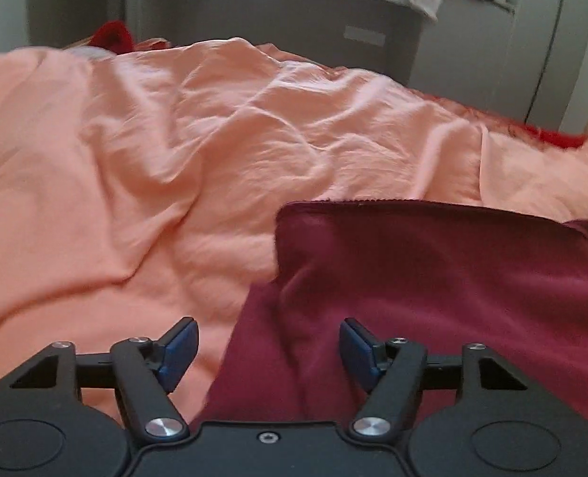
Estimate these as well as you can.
Question: Please give distance of the spot at pixel column 298, row 21 from the dark red garment @ column 445, row 287. No need to be exact. Reply in plain English.
Answer: Somewhere around 2200 mm.

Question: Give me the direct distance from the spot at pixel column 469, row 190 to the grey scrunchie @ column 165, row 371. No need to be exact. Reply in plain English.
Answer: I don't see the grey scrunchie anywhere in the frame.

Question: Looking at this photo, what's the depth of the spot at pixel column 464, row 164? No need to be exact. Reply in plain English.
Answer: Maybe 450 mm.

Question: Tell me how far into the scene the orange bed cover @ column 122, row 178 sits, measured from the camera. No need to be exact. Reply in plain English.
Answer: Depth: 335 mm.

Question: Where along the depth axis is the spot at pixel column 469, row 139, counting from the camera? No need to be exact. Reply in plain English.
Answer: 505 mm from the camera.

